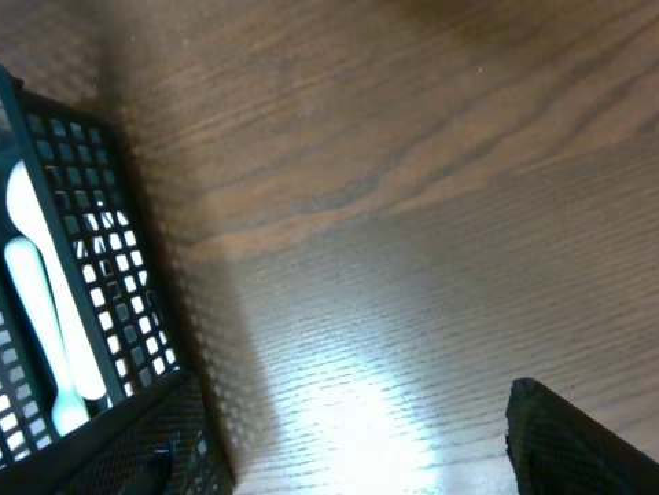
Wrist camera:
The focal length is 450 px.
In this image, the depth of point x=499, y=415 is roughly 26.7 cm.
Looking through the camera, point x=655, y=99 is about 22.6 cm away.
Measured from the camera, point x=477, y=360 is 26.4 cm away.
